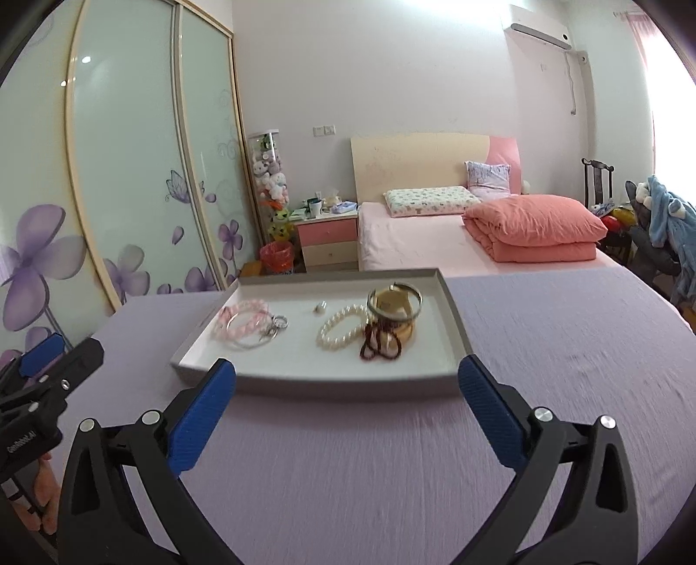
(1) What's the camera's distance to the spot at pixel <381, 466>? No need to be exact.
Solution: ~17 cm
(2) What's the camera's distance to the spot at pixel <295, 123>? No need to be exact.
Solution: ~183 cm
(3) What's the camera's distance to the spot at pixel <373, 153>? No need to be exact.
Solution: ~189 cm
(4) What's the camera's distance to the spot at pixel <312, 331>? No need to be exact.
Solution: ~33 cm
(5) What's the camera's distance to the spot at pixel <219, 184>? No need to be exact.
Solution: ~156 cm
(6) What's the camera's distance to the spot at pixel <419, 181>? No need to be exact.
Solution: ~196 cm
